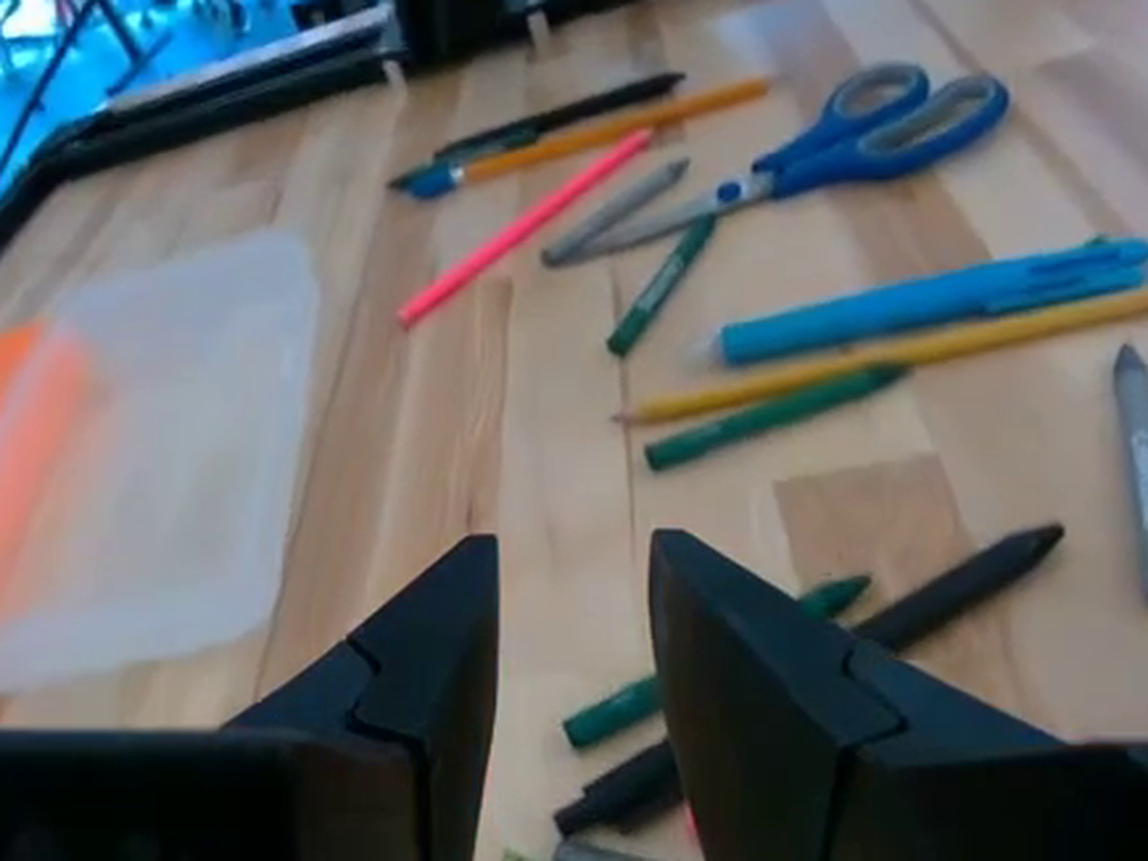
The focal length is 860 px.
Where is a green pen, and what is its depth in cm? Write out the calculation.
Pixel: (790, 408)
Opposite edges: (646, 460), (905, 367)
Size in pixels = √((905 − 646)² + (460 − 367)²) = 275 px
Physical size ≈ 8.7 cm
Depth = focal length × physical size ÷ size in pixels = 860 × 8.7 ÷ 275 = 27.2 cm
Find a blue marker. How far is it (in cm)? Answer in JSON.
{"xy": [988, 289], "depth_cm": 27.3}
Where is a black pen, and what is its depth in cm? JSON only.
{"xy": [632, 796], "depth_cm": 20.1}
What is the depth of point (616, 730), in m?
0.219
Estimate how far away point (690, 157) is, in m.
0.410
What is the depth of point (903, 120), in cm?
35.8
